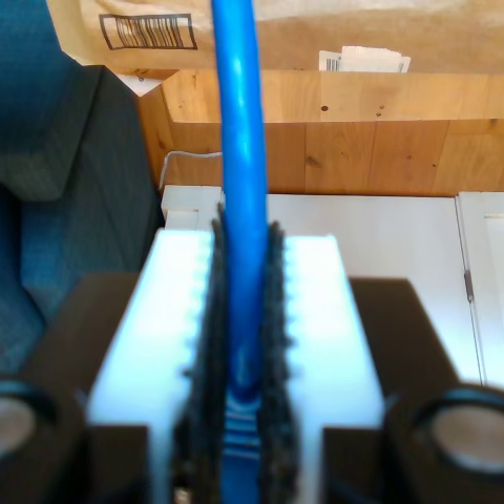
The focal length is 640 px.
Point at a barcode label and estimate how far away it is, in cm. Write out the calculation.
Location: (155, 30)
Edges: (102, 32), (192, 32)
Size in the image = 192 - 102 = 90 px
Actual size ≈ 7.7 cm
Distance from the camera = focal length · actual size / size in the image = 640 · 7.7 / 90 = 54.8 cm
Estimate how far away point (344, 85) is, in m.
0.71
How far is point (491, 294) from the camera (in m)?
1.86
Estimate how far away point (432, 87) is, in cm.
70.5
